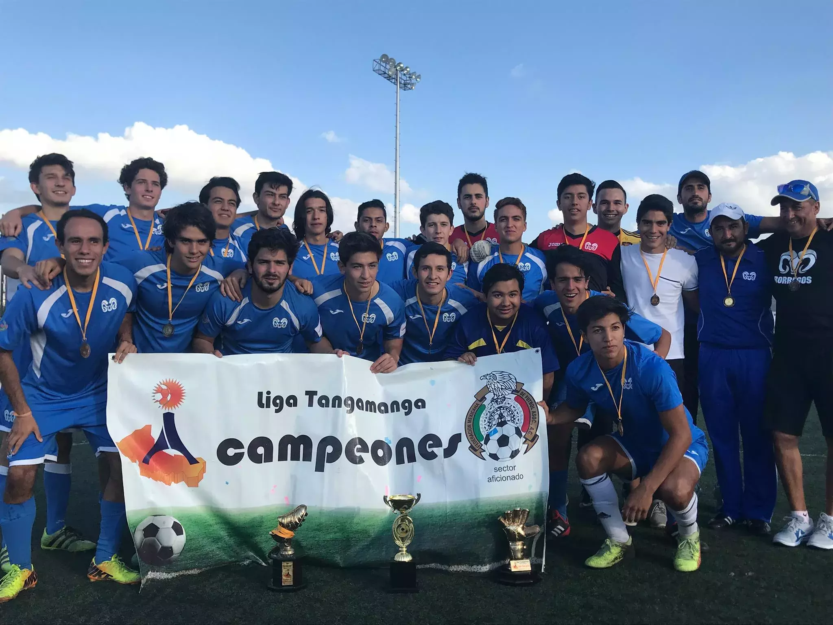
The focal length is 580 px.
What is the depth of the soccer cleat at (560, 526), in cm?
436.7
